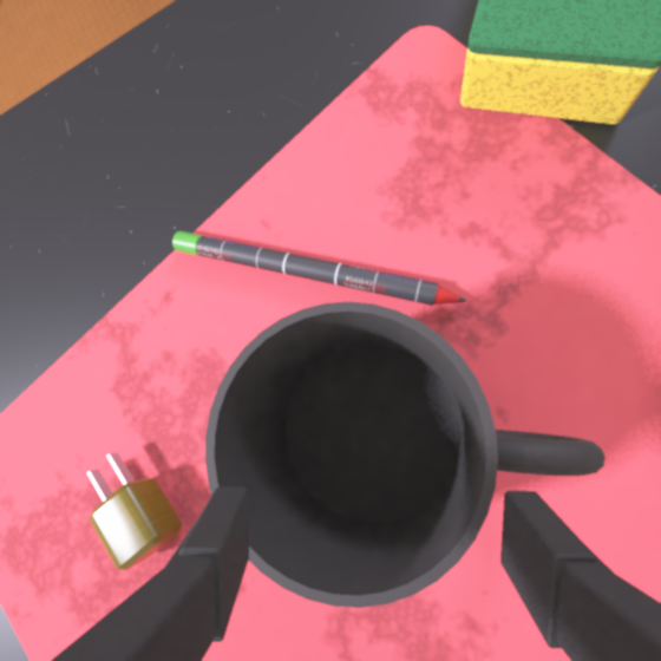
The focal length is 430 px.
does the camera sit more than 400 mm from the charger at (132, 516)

nope

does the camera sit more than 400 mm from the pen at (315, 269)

nope

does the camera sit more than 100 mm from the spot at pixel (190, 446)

yep

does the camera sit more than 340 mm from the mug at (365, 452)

nope

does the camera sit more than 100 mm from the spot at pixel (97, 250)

yep

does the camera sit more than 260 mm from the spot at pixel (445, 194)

nope

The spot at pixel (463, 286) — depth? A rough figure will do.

201 mm

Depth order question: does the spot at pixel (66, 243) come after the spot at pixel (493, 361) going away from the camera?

yep

